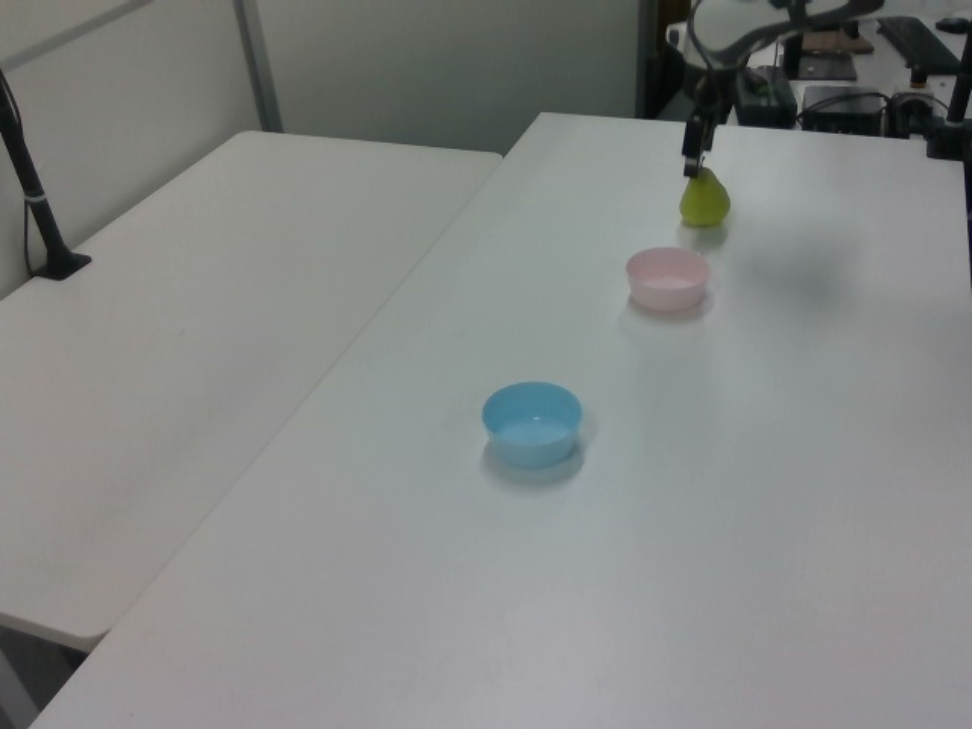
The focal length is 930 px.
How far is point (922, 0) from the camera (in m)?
1.016
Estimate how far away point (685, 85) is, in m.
1.358
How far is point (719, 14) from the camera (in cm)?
114.6
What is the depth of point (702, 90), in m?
1.338
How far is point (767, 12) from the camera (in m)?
1.108
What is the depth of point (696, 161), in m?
1.389
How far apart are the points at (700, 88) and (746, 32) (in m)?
0.201
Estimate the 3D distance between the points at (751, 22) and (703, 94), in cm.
21.6
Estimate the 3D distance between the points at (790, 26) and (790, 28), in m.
0.002
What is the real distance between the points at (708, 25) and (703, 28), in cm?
0.8
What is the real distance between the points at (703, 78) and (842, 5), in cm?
29.7
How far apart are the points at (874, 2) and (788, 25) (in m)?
0.101
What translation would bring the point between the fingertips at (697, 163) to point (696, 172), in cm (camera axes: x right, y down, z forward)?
-1.2, 2.3, -4.4
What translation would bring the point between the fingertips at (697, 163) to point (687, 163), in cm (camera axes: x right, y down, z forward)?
-2.7, 1.0, -4.8
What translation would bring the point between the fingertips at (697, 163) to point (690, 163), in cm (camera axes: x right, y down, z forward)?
-2.4, 1.2, -5.7
